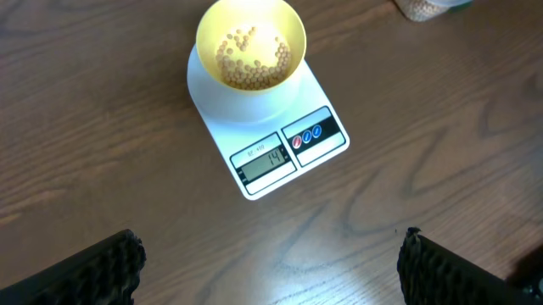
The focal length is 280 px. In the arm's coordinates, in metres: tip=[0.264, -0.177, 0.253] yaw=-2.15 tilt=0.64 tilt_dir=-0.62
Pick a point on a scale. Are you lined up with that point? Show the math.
Scale: pixel (327, 135)
Where the gripper would land if it went straight down: (266, 217)
Error right in the picture: about 0.074 m
Error up in the picture: about 0.104 m
Picture right, in the arm's axes = (cos(yaw), sin(yaw)) = (cos(-2.15), sin(-2.15)) = (-0.547, -0.837)
Picture up, in the arm's axes = (-sin(yaw), cos(yaw)) = (0.837, -0.547)
Move = error right * picture right + error up * picture up = 0.074 * (-0.547, -0.837) + 0.104 * (0.837, -0.547) = (0.047, -0.119) m
New position = tip + move = (0.264, -0.177) + (0.047, -0.119) = (0.311, -0.296) m
Length of the move = sqrt(0.047^2 + (-0.119)^2) = 0.128 m
Lined up (within 0.02 m)? 0.128 >= 0.02, so no
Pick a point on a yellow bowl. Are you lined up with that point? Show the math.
Yellow bowl: pixel (206, 42)
Where the gripper would land if it went straight down: (266, 217)
Error right in the picture: about -0.072 m
Error up in the picture: about 0.196 m
Picture right, in the arm's axes = (cos(yaw), sin(yaw)) = (cos(-2.15), sin(-2.15)) = (-0.547, -0.837)
Picture up, in the arm's axes = (-sin(yaw), cos(yaw)) = (0.837, -0.547)
Move = error right * picture right + error up * picture up = -0.072 * (-0.547, -0.837) + 0.196 * (0.837, -0.547) = (0.203, -0.047) m
New position = tip + move = (0.264, -0.177) + (0.203, -0.047) = (0.467, -0.224) m
Length of the move = sqrt(0.203^2 + (-0.047)^2) = 0.208 m
Lined up (within 0.02 m)? 0.208 >= 0.02, so no
